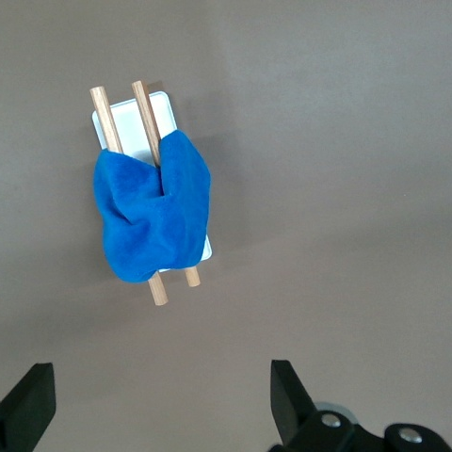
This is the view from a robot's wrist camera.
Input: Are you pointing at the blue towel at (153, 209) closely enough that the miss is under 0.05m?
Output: no
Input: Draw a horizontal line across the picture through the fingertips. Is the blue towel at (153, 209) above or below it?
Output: above
